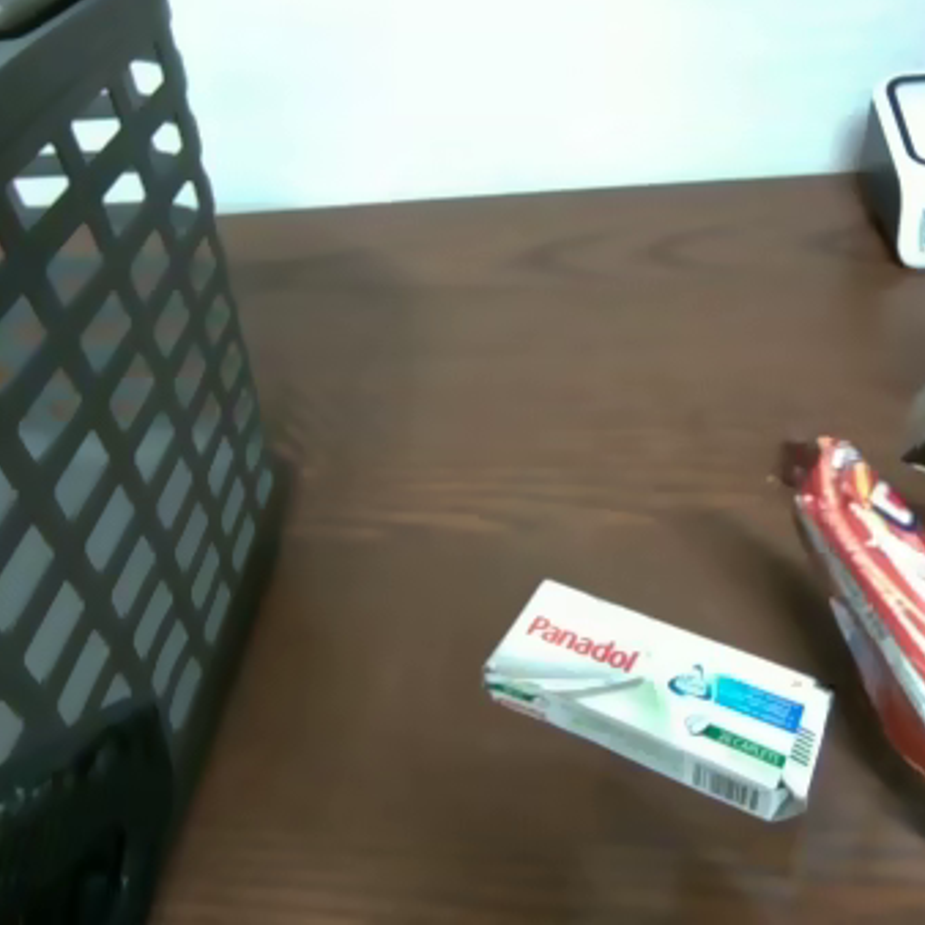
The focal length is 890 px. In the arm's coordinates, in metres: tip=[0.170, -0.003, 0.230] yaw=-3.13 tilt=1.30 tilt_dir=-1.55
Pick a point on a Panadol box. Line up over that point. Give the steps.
Panadol box: pixel (658, 701)
Going straight down, the gripper lands: below the picture
Offset right in the picture ~ 0.021 m
Offset up in the picture ~ 0.135 m
Picture right, in the arm's axes = (cos(yaw), sin(yaw)) = (cos(-3.13), sin(-3.13)) = (-1.000, -0.012)
Picture up, in the arm's axes = (-sin(yaw), cos(yaw)) = (0.012, -1.000)
Move = offset right * picture right + offset up * picture up = 0.021 * (-1.000, -0.012) + 0.135 * (0.012, -1.000) = (-0.019, -0.135) m
Goal = tip + move = (0.170, -0.003) + (-0.019, -0.135) = (0.151, -0.138) m
Distance to move = sqrt((-0.019)**2 + (-0.135)**2) = 0.136 m
Lined up before moving (within 0.02 m)? 0.136 >= 0.02, so no
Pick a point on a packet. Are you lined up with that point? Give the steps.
Packet: pixel (918, 625)
Going straight down, the gripper lands: below the picture
Offset right in the picture ~ 0.094 m
Offset up in the picture ~ 0.110 m
Picture right, in the arm's axes = (cos(yaw), sin(yaw)) = (cos(-3.13), sin(-3.13)) = (-1.000, -0.012)
Picture up, in the arm's axes = (-sin(yaw), cos(yaw)) = (0.012, -1.000)
Move = offset right * picture right + offset up * picture up = 0.094 * (-1.000, -0.012) + 0.110 * (0.012, -1.000) = (-0.093, -0.111) m
Goal = tip + move = (0.170, -0.003) + (-0.093, -0.111) = (0.077, -0.114) m
Distance to move = sqrt((-0.093)**2 + (-0.111)**2) = 0.145 m
Lined up (within 0.02 m)? 0.145 >= 0.02, so no
